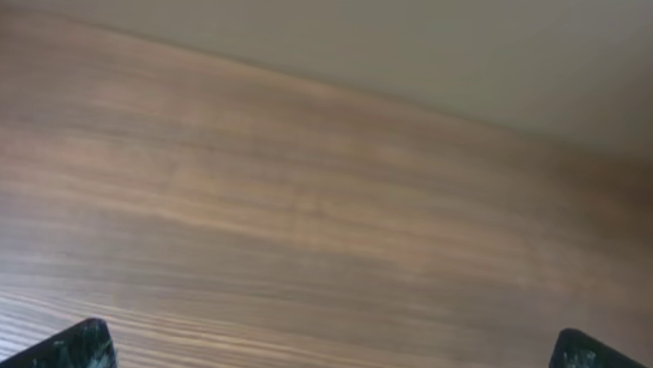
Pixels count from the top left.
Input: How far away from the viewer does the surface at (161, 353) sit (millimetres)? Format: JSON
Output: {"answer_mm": 441}
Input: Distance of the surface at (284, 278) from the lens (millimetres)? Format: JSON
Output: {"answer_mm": 539}
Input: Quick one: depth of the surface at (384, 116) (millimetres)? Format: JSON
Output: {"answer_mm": 843}
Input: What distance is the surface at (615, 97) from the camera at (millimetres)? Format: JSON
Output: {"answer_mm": 884}
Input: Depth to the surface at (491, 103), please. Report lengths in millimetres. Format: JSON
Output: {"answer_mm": 898}
